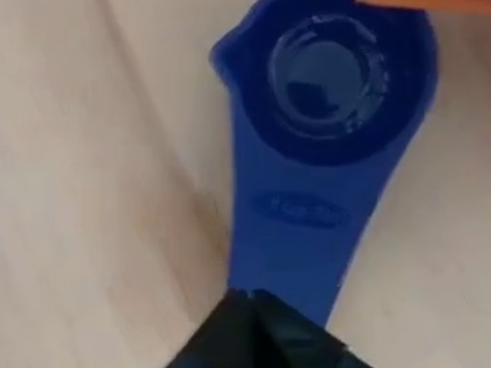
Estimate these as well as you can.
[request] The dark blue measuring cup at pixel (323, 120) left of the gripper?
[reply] no
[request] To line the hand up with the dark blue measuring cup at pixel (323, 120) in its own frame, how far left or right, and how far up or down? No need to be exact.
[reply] 2 cm to the right and 4 cm up
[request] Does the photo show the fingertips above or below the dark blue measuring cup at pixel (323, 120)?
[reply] below
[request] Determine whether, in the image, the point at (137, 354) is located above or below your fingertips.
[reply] below
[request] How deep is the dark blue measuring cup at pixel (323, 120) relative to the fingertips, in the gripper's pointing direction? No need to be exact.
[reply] approx. 4 cm
